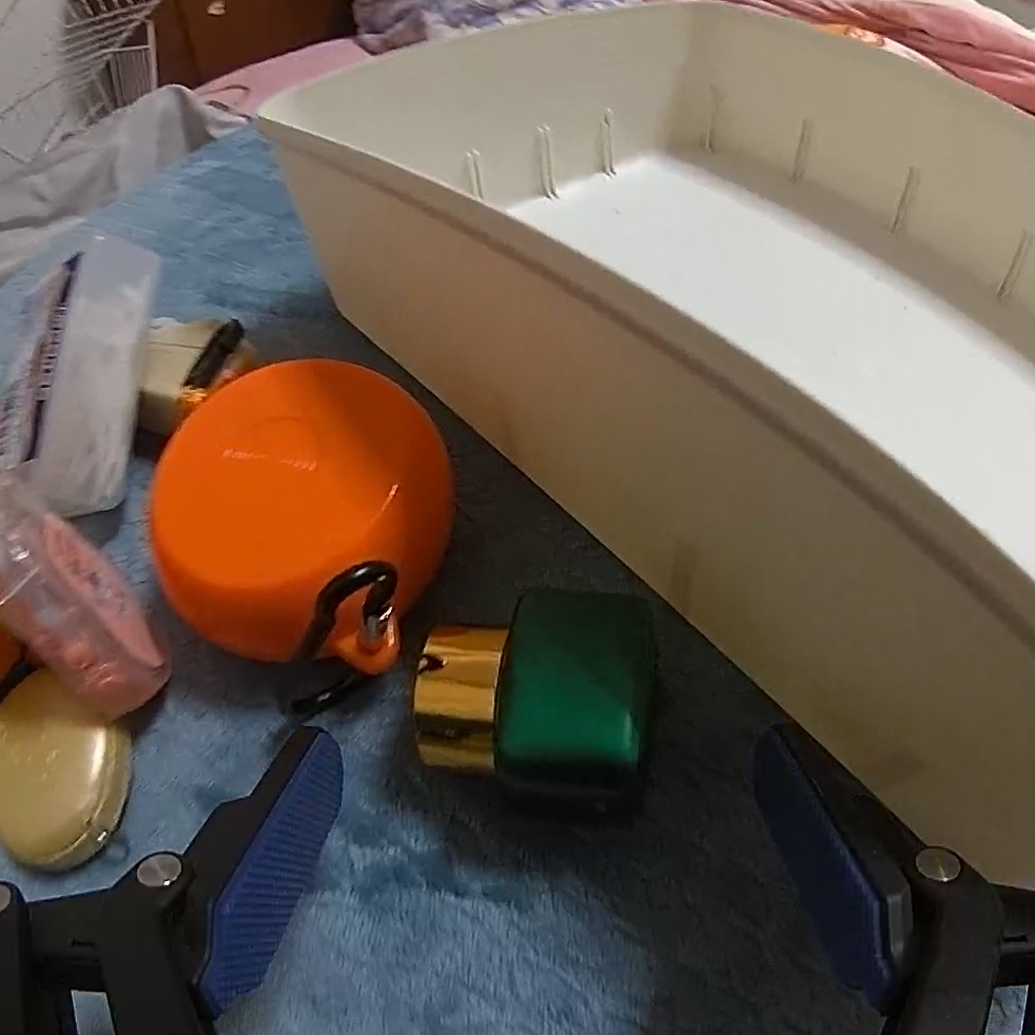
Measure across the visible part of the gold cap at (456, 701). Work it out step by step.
Physical size ≈ 2.7 cm
Endpoints: (449, 769), (464, 627)
Size in the image = √((464 − 449)² + (769 − 627)²) = 143 px
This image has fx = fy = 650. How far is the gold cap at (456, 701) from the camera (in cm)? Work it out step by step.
Distance = focal length × physical size ÷ size in the image = 650 × 2.7 ÷ 143 = 12.3 cm
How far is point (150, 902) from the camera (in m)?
0.062
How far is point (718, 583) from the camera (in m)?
0.124
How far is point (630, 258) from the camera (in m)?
0.231
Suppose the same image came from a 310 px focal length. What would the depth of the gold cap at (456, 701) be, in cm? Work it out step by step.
Distance = focal length × physical size ÷ size in the image = 310 × 2.7 ÷ 143 = 5.9 cm
